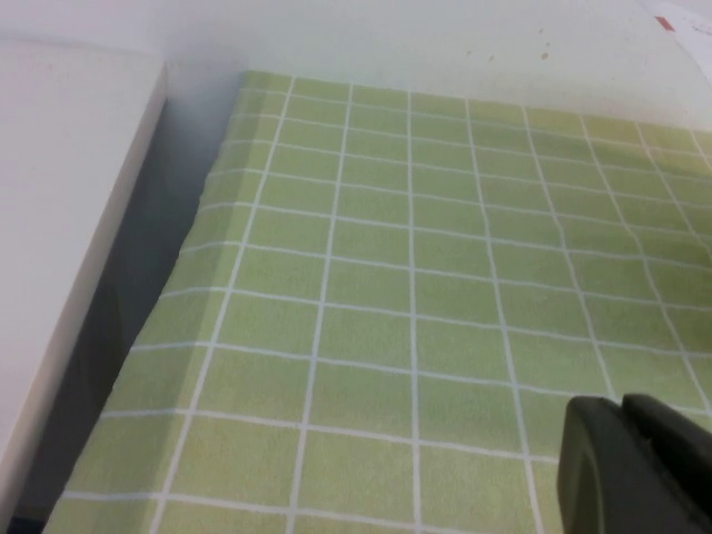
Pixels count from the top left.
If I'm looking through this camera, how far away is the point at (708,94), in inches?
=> 22.0 inches
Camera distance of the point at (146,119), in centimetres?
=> 49.0 centimetres
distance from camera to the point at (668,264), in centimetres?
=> 41.8 centimetres
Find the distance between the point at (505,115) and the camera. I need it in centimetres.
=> 54.5 centimetres
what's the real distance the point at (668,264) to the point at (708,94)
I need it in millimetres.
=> 225 millimetres
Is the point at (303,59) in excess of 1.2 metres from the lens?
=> no
